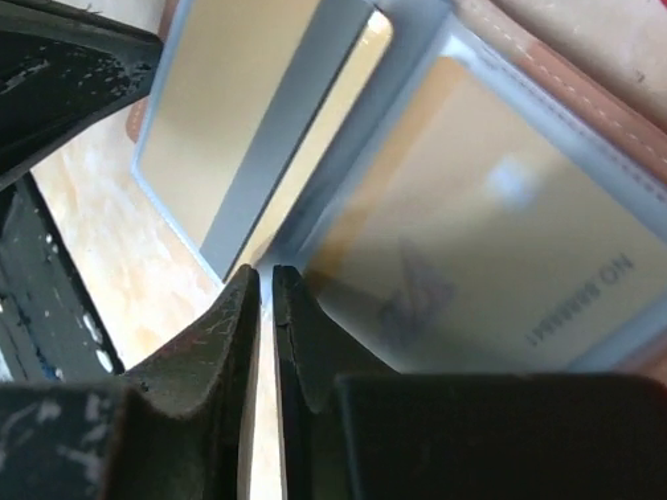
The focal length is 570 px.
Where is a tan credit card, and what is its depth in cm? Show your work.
Location: (487, 263)
Endpoints: (372, 168), (582, 352)
Apparent span = √((582 − 372)² + (352 − 168)²) = 279 px
Actual span ≈ 5.5 cm
Distance from the camera = focal length × actual span / apparent span = 570 × 5.5 / 279 = 11.2 cm
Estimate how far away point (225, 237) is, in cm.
15.8
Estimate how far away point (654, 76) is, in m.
0.093
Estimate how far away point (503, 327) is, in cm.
11.4
